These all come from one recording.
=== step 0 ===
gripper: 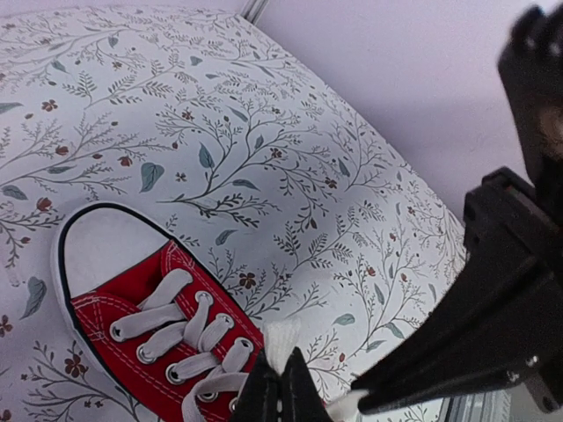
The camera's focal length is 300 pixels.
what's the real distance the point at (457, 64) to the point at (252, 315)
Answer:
54.7 cm
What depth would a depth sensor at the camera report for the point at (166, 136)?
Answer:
26.1 cm
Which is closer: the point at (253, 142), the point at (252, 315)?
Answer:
The point at (252, 315)
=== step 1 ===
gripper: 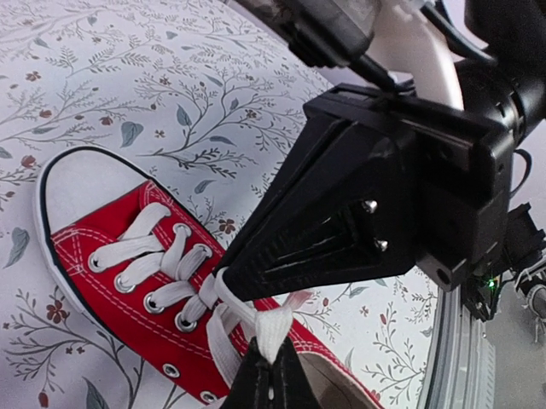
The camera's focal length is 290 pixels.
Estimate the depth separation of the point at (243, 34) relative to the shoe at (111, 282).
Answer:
37.6 cm
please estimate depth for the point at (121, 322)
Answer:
10.8 cm
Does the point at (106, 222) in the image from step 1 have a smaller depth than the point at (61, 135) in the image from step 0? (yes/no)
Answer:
Yes
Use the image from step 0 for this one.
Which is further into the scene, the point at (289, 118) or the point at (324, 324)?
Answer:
The point at (289, 118)
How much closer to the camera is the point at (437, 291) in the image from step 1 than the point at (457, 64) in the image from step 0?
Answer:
13.0 cm
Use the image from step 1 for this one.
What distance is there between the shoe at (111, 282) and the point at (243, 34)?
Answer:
51.4 cm
